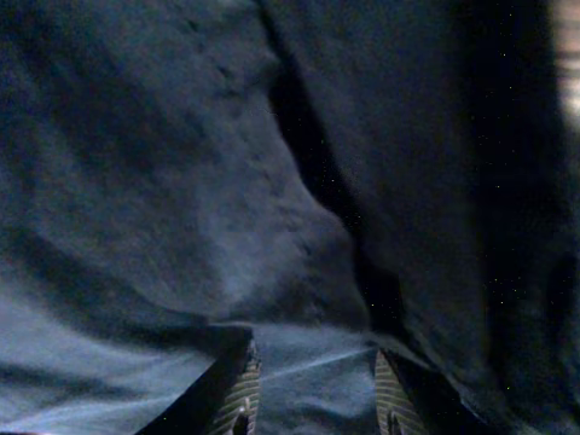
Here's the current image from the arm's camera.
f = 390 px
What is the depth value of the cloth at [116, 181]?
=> Roughly 8.1 centimeters from the viewpoint.
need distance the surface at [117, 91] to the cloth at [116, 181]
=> Straight line: 2.0 centimeters.
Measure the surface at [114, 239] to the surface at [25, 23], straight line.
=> They're about 4.5 centimeters apart.
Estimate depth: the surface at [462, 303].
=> It's 7.4 centimeters away.
